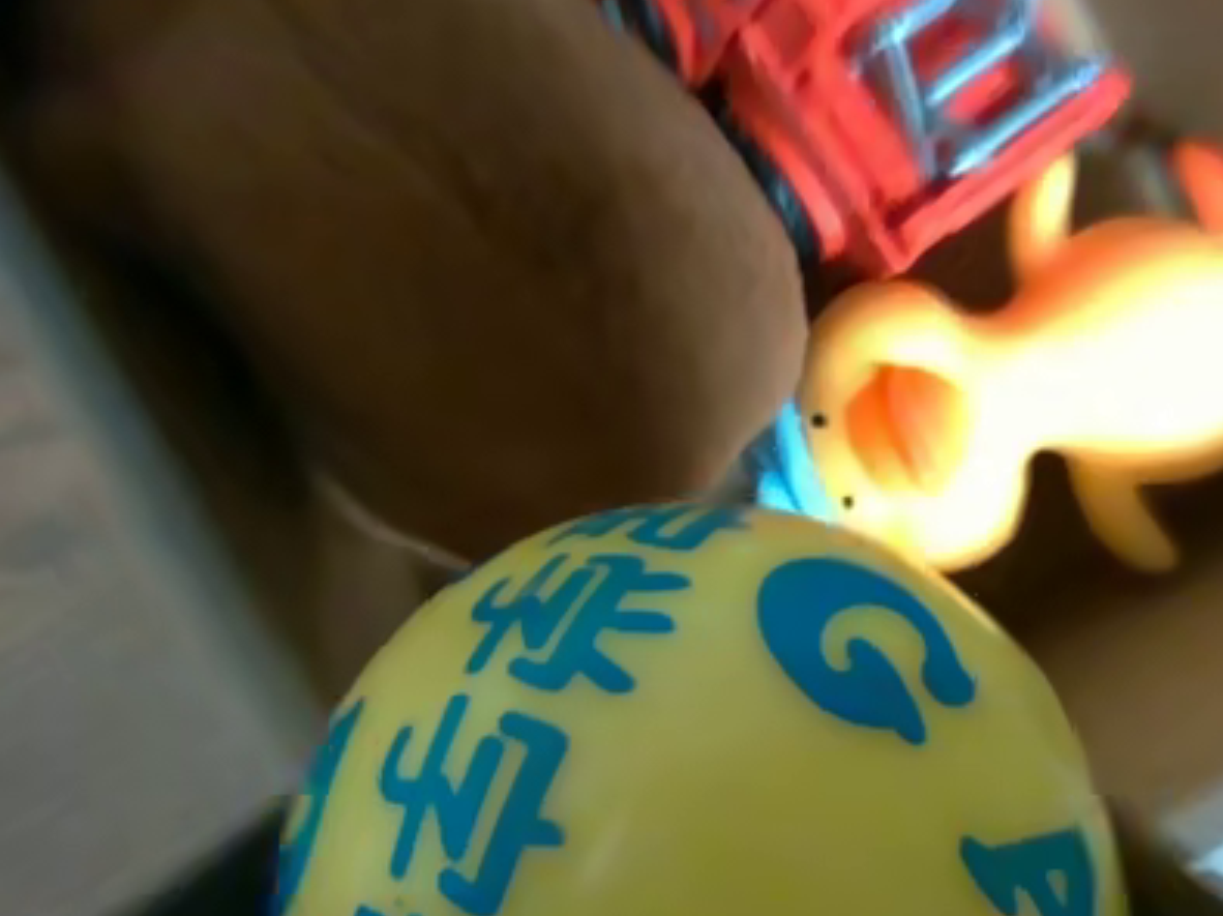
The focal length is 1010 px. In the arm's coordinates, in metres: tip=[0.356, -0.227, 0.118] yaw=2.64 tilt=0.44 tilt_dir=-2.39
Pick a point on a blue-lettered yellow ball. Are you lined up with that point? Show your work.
Blue-lettered yellow ball: at (693, 787)
Spot straight below the gripper: (593, 595)
Offset right in the picture ≈ -0.004 m
Offset up in the picture ≈ 0.015 m (as if seen from straight overhead; perspective puts the point's pixel below the landing spot)
Picture right, in the arm's axes = (cos(yaw), sin(yaw)) = (cos(2.64), sin(2.64)) = (-0.877, 0.481)
Picture up, in the arm's axes = (-sin(yaw), cos(yaw)) = (-0.481, -0.877)
Move = offset right × picture right + offset up × picture up = -0.004 × (-0.877, 0.481) + 0.015 × (-0.481, -0.877) = (-0.004, -0.015) m
Goal = tip + move = (0.356, -0.227) + (-0.004, -0.015) = (0.352, -0.242) m
Length of the move = √((-0.004)² + (-0.015)²) = 0.016 m
Lined up (within 0.02 m)? 0.016 < 0.02, so yes
